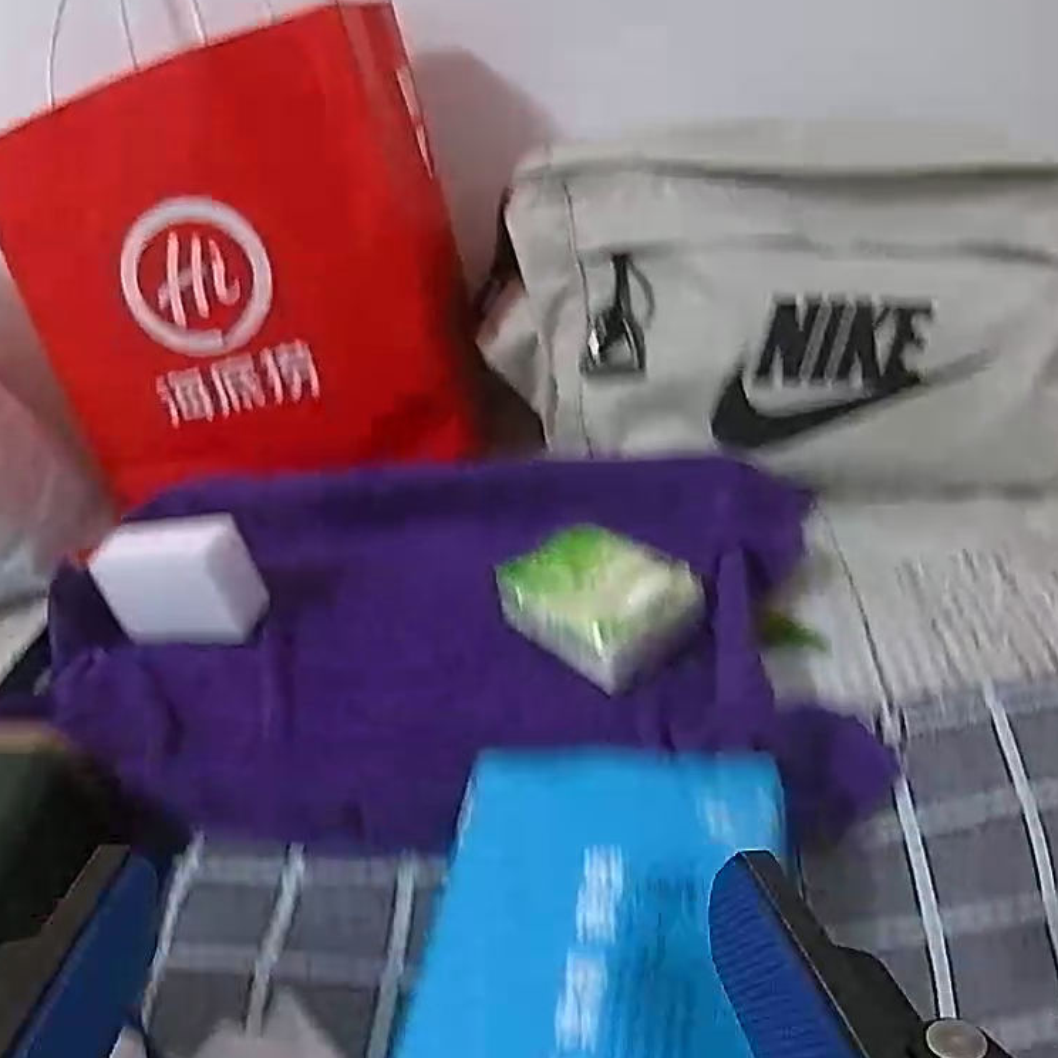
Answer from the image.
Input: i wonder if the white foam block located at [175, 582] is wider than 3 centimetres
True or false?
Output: true
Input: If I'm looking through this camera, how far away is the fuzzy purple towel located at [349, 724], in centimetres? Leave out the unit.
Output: 35.3
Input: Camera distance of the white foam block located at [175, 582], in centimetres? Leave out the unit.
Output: 40.3
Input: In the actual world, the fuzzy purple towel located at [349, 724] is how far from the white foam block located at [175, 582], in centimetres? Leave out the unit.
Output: 11.8
